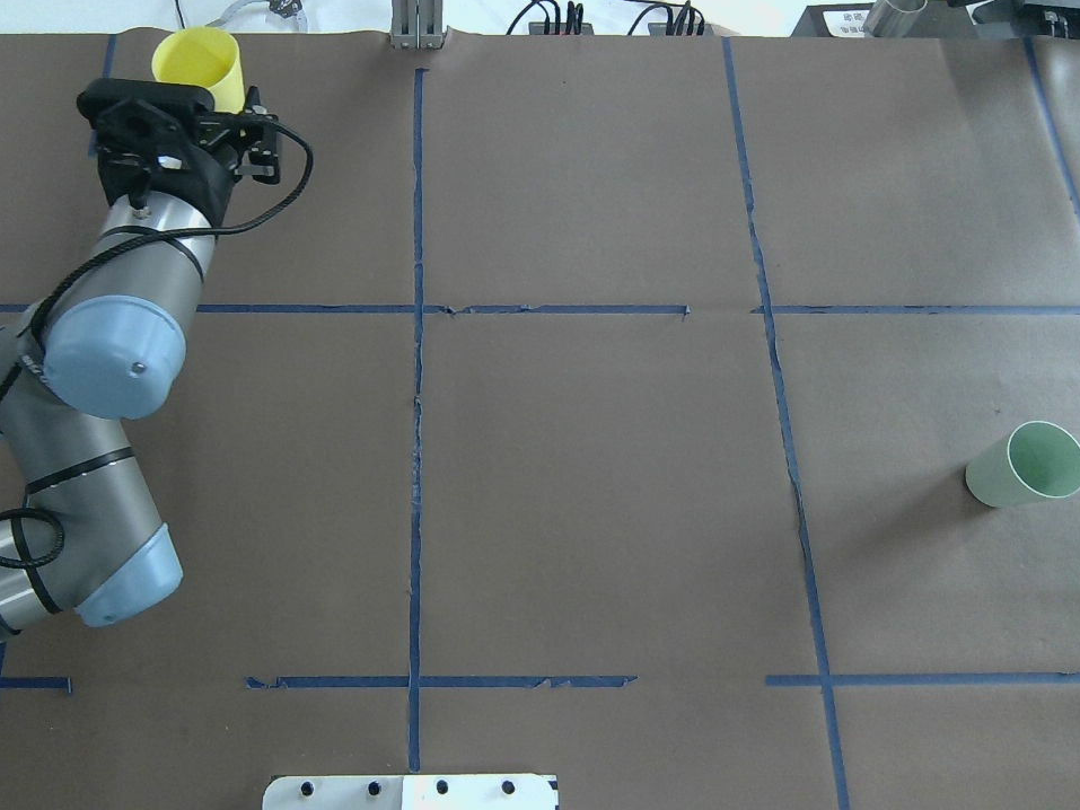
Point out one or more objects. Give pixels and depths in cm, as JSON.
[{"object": "silver metal cup", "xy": [887, 17], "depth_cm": 107.3}, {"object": "aluminium frame post", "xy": [416, 23], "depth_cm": 99.2}]
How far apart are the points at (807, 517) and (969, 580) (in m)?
0.165
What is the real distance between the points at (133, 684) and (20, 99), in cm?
73.1
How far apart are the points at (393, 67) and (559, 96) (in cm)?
21.7
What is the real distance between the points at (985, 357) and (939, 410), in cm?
9.3
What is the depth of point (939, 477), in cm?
83.0
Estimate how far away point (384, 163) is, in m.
0.969
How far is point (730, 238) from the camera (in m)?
0.933
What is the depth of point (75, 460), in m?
0.542
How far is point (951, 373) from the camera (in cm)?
87.3
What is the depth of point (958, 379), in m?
0.869
